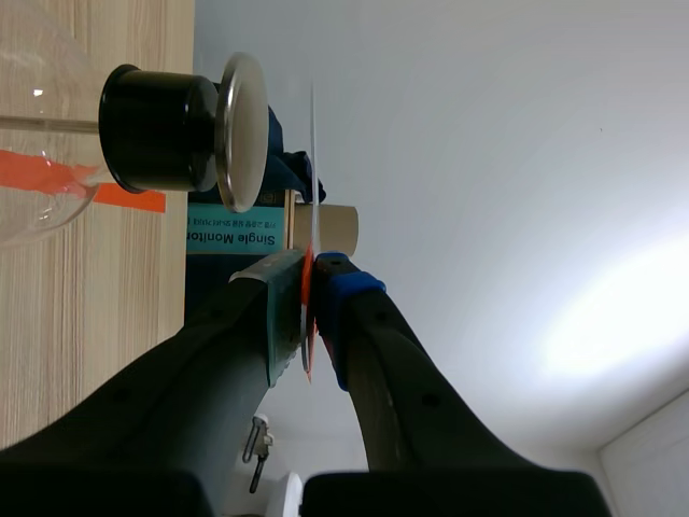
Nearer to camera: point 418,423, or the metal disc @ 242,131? point 418,423
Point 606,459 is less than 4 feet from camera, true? No
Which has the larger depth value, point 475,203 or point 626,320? point 626,320
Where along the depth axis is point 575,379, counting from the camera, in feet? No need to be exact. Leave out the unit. 6
